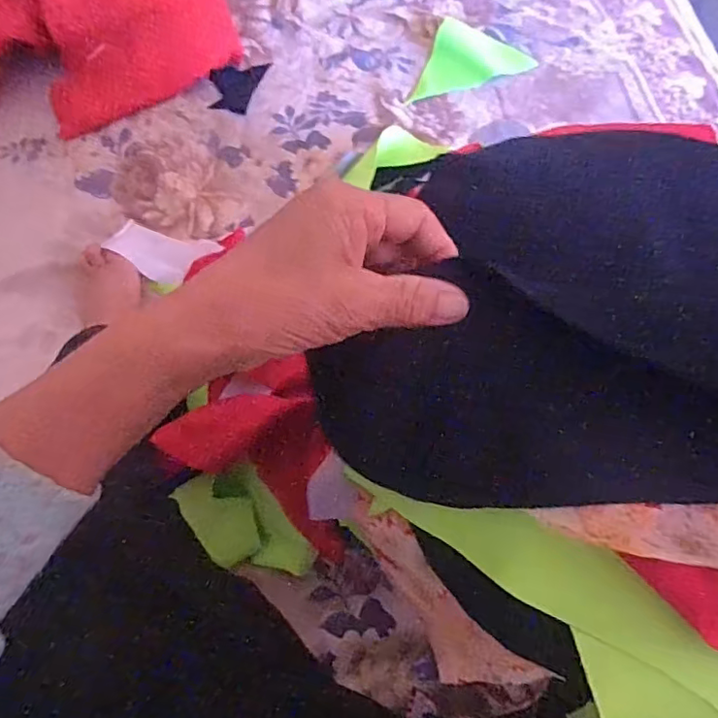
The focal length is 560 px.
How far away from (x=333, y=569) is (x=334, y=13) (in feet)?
2.602

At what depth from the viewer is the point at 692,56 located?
31.32 inches

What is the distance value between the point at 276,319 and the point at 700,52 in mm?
890

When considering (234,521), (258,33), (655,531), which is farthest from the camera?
(258,33)

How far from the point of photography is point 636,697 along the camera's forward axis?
0.230 m

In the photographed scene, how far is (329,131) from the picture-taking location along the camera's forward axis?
2.484ft

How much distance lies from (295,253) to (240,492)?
366 mm

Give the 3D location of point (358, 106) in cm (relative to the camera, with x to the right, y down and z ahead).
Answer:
(-0.1, -34.5, 76.8)

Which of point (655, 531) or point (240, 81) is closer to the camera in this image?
point (655, 531)

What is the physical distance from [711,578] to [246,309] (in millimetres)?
196

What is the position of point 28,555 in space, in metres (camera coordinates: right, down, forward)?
(-0.128, 0.076, 0.218)

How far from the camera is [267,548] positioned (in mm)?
535

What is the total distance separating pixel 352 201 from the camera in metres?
0.226

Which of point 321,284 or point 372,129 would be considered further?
point 372,129

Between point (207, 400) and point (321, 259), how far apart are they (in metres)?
0.334

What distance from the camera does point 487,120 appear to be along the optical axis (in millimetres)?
766

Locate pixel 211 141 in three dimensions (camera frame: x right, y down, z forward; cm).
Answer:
(-19.8, -29.1, 75.1)

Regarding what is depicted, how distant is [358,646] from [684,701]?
1.130 ft

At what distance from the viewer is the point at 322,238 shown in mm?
222

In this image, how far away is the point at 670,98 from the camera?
0.763 metres

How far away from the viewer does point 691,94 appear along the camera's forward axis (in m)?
0.767

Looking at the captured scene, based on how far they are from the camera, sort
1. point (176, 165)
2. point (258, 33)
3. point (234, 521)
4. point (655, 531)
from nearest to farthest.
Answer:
point (655, 531) < point (234, 521) < point (176, 165) < point (258, 33)
